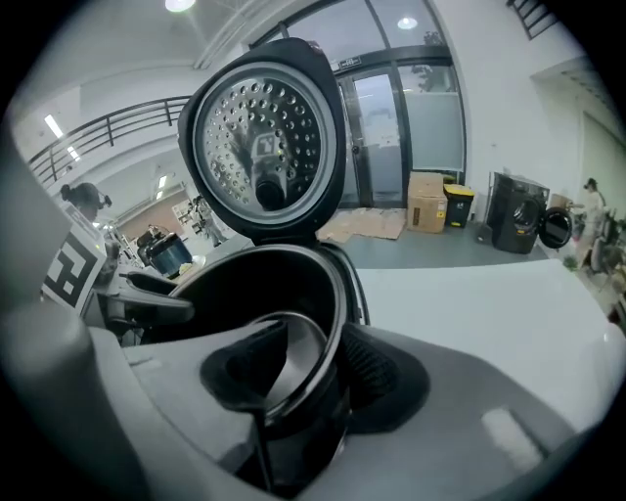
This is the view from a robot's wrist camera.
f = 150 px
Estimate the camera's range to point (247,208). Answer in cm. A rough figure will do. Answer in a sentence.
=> Point (247,208) sits 17 cm from the camera.
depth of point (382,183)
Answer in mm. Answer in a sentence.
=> From where the picture was taken, point (382,183) is about 2405 mm away.
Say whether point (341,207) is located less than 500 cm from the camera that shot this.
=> yep
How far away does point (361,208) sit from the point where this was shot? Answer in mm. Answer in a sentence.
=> Looking through the camera, point (361,208) is about 2797 mm away.
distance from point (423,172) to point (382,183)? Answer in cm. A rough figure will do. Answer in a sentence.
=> distance from point (423,172) to point (382,183) is roughly 73 cm
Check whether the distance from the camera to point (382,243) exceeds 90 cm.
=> yep
